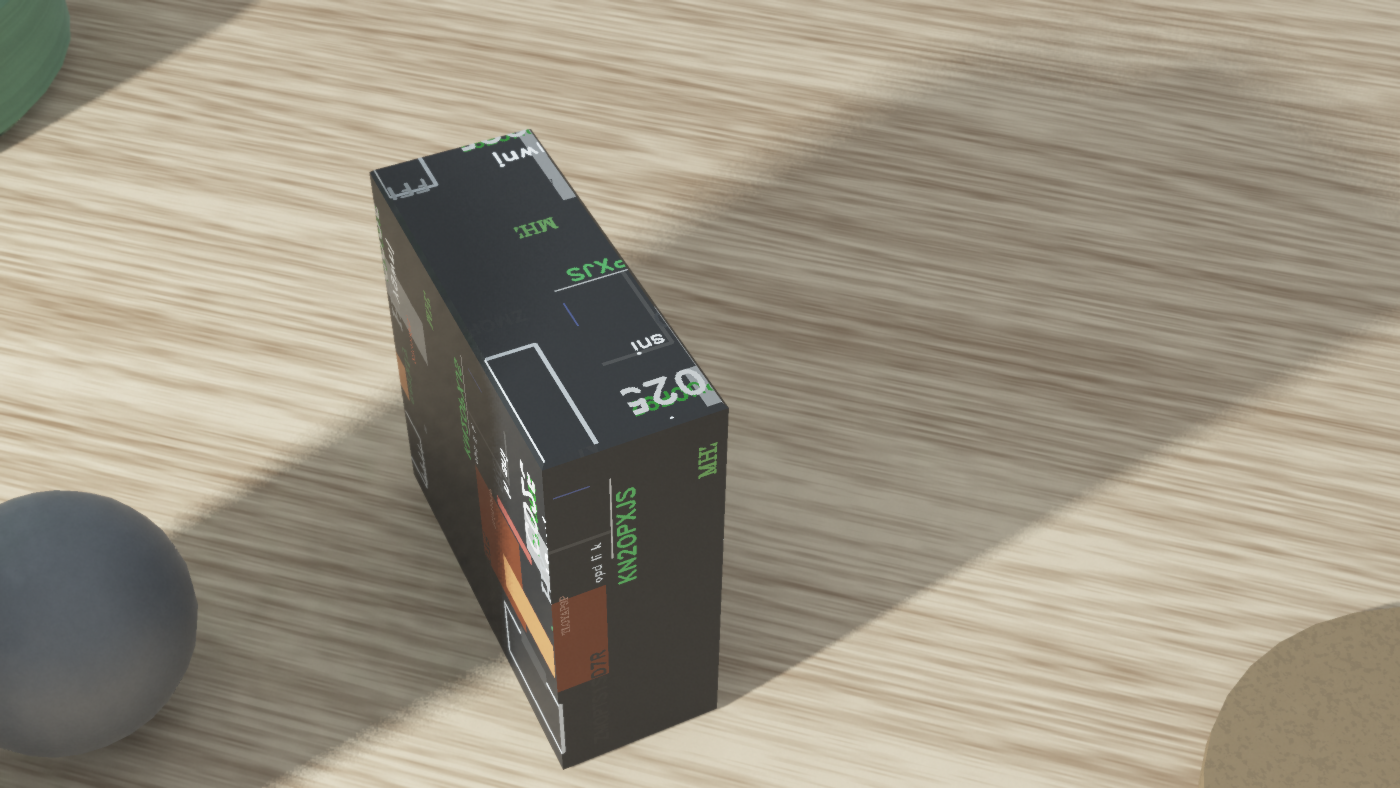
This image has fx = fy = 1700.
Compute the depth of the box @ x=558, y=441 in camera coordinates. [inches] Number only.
9.2
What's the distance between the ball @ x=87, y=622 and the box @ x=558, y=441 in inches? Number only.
3.2
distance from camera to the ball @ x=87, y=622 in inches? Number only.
10.2
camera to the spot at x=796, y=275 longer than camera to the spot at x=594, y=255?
yes
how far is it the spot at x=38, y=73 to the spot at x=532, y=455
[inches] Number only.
9.4
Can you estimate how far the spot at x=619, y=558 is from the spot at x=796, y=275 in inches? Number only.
5.4
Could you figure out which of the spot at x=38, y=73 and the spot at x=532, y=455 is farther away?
spot at x=38, y=73
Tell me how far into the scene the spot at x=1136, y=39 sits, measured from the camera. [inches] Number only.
17.5
